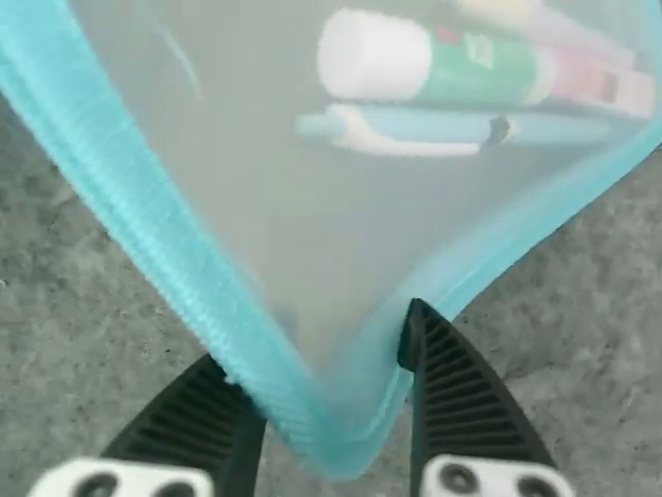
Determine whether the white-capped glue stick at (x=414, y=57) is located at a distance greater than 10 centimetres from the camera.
yes
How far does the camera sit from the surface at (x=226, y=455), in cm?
8.0 centimetres
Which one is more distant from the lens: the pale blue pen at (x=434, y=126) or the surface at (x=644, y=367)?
the surface at (x=644, y=367)
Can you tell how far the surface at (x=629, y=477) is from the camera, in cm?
21.6 centimetres
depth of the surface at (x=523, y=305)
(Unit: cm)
19.9 centimetres
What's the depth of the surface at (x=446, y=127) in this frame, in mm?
168 millimetres
